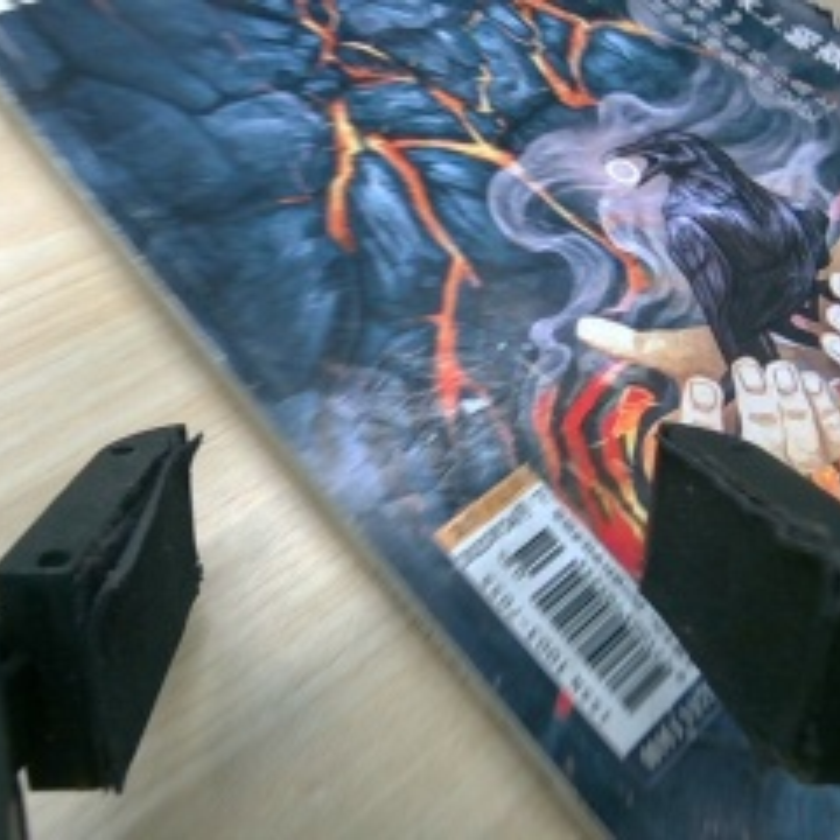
Which one is closer to the lens, the cover or the barcode at 607,638, in this image?
Answer:
The barcode
how long is the barcode at 607,638
Answer:
2.1 cm
